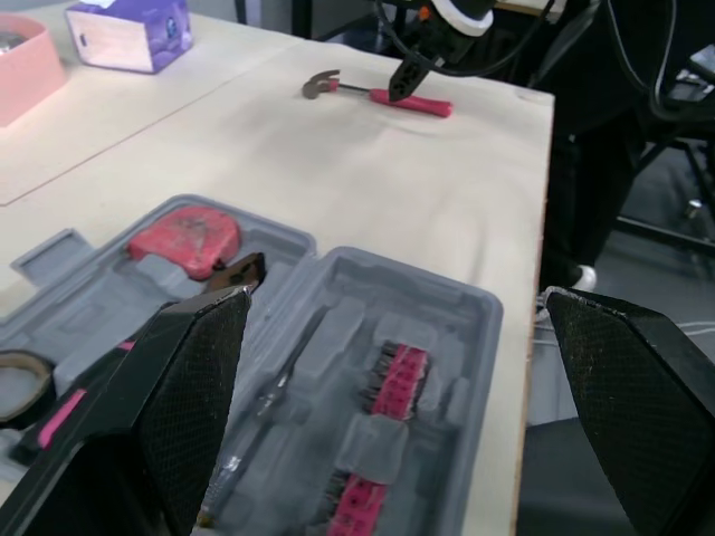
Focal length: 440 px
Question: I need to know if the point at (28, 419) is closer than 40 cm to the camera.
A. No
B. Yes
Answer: B

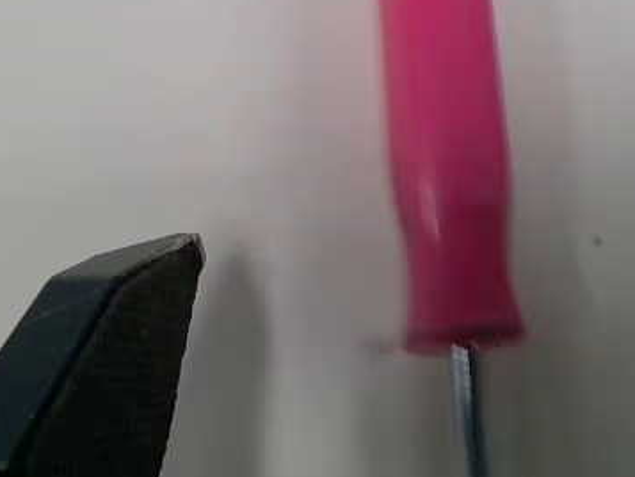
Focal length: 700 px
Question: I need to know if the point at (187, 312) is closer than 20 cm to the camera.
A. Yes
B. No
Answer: A

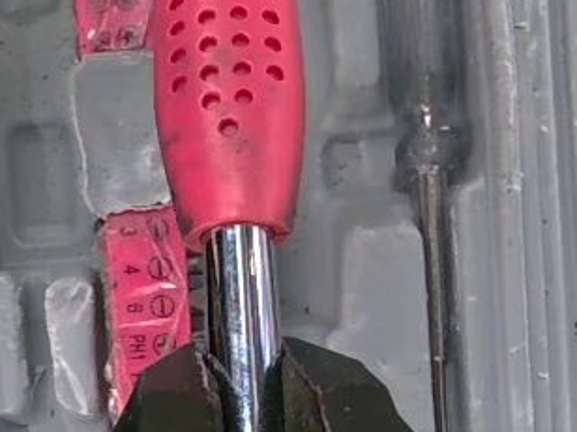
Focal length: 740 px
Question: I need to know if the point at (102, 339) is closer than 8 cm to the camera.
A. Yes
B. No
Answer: B

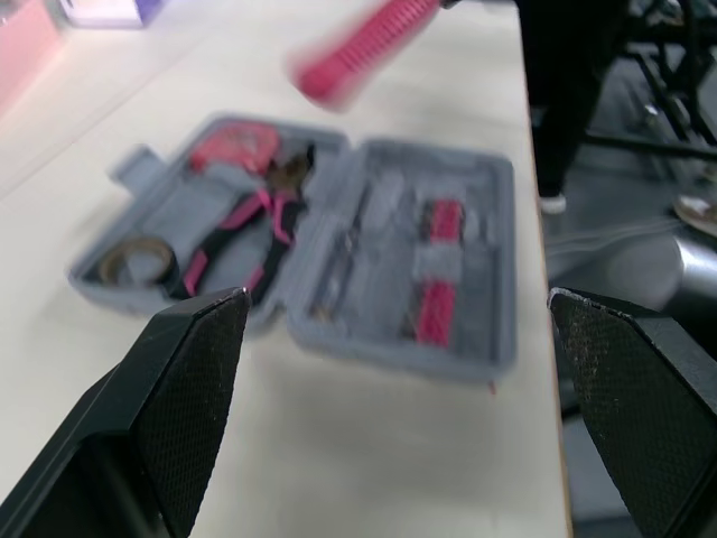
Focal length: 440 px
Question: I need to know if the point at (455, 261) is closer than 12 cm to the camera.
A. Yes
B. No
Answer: B

